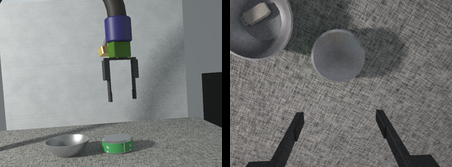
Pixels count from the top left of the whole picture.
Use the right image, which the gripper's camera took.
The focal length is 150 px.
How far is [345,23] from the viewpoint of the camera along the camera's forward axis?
0.240 metres

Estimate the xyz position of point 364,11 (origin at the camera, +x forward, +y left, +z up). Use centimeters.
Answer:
(23.5, -3.9, 12.0)

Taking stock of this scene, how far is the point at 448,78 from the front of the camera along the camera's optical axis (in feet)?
0.902

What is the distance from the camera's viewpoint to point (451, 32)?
9.77 inches

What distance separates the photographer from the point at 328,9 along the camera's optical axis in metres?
0.233

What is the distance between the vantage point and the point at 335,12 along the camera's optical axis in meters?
0.235

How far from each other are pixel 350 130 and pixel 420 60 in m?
0.193

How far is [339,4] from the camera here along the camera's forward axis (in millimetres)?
231

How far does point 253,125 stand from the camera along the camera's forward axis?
30.1 cm

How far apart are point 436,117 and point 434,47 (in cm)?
14.6

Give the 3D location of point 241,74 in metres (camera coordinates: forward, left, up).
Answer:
(0.266, 0.181, 0.017)

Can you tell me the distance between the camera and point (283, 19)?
0.229 m

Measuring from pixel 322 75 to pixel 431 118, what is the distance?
0.798 ft

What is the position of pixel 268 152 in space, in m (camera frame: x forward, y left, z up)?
(0.323, 0.157, -0.149)

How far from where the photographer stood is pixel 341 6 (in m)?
0.232
